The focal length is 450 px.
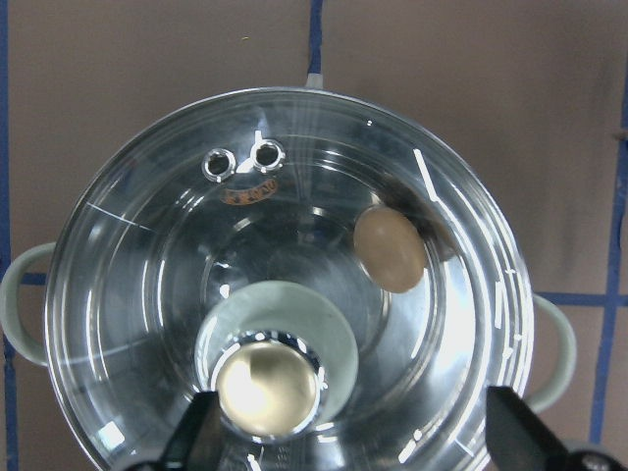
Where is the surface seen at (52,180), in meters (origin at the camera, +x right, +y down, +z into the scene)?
(-0.211, -0.041, 0.357)

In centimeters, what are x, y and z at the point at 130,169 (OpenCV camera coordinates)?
(-9.8, -3.2, 23.3)

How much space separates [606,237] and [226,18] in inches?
13.39

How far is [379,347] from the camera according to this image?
1.031 ft

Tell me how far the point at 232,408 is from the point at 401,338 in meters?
0.167

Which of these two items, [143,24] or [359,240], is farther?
[143,24]

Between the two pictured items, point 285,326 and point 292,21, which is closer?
point 285,326

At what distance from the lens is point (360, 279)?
1.043ft

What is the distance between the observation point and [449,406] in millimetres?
256

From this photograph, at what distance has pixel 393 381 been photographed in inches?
12.03

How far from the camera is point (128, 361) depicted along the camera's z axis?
0.265 metres

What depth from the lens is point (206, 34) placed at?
34.6 cm

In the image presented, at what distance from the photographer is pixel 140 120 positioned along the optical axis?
0.352 metres

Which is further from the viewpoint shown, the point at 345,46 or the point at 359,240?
the point at 345,46

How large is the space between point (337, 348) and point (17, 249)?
0.993 ft

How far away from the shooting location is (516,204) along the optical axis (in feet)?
1.158

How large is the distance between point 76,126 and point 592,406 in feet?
1.539
